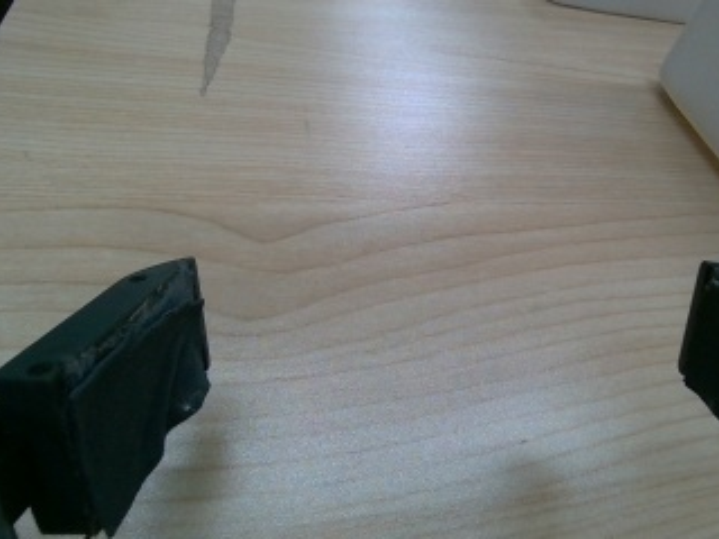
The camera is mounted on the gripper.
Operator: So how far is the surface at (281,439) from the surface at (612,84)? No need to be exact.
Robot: 0.22 m
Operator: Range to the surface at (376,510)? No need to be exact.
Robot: 0.10 m
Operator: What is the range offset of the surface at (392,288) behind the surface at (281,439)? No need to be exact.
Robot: 0.03 m
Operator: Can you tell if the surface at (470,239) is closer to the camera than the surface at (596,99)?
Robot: Yes
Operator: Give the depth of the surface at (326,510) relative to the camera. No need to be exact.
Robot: 0.10 m
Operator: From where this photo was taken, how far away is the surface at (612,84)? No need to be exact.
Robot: 0.22 m
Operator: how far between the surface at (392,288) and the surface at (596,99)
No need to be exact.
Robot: 0.15 m
